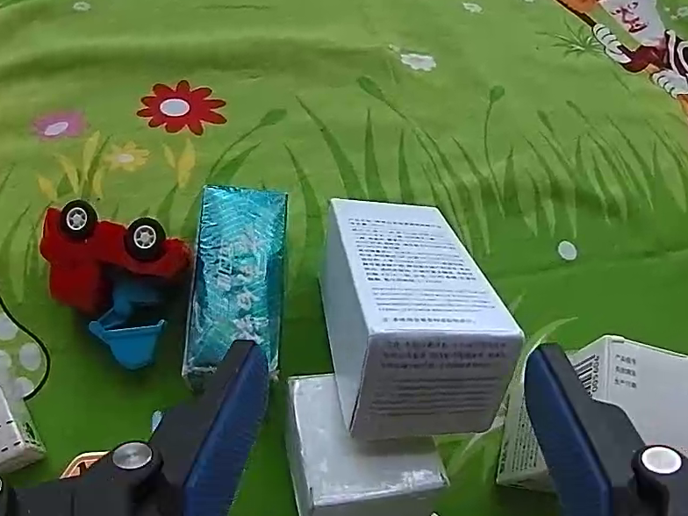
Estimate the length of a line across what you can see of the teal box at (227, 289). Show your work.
Real size ≈ 3.0 cm
Endpoints: (191, 286), (283, 294)
Apparent size = √((283 − 191)² + (294 − 286)²) = 92 px
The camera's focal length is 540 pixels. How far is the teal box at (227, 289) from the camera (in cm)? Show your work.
Depth = focal length × real size ÷ apparent size = 540 × 3.0 ÷ 92 = 17.6 cm
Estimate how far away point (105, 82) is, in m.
0.23
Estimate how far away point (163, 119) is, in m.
0.22
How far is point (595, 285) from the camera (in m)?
0.24
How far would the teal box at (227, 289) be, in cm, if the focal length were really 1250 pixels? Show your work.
Depth = focal length × real size ÷ apparent size = 1250 × 3.0 ÷ 92 = 40.8 cm
